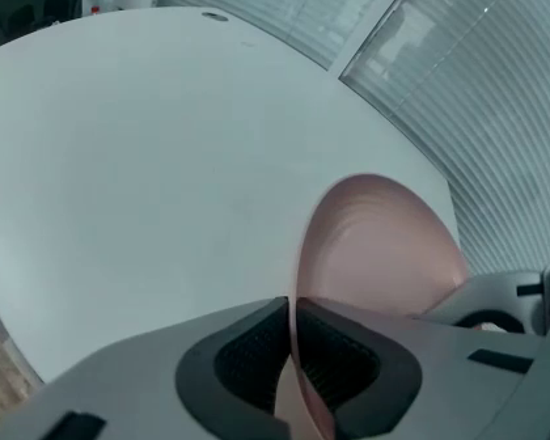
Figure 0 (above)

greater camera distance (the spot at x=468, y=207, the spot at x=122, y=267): The spot at x=468, y=207.
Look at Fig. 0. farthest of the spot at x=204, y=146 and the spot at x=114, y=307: The spot at x=204, y=146.
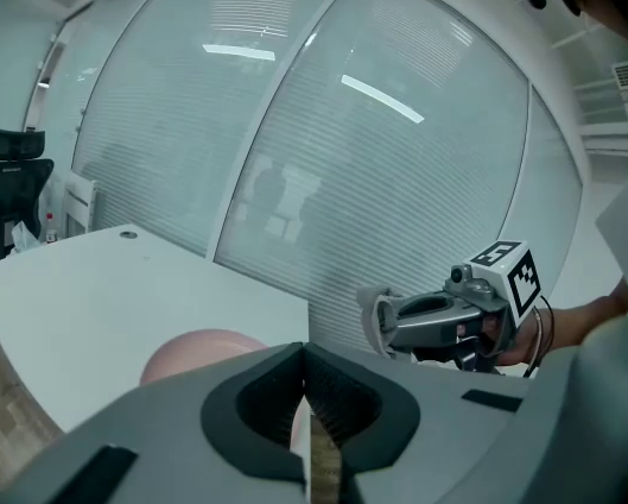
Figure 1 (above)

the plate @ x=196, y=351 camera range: 0.258 m.
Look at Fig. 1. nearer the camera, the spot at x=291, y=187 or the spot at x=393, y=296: The spot at x=393, y=296.
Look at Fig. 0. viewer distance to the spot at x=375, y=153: 0.275 m.
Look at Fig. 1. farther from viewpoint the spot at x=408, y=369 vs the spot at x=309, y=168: The spot at x=309, y=168.
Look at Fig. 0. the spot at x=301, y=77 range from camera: 0.297 m.
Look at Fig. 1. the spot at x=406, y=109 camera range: 0.482 m.
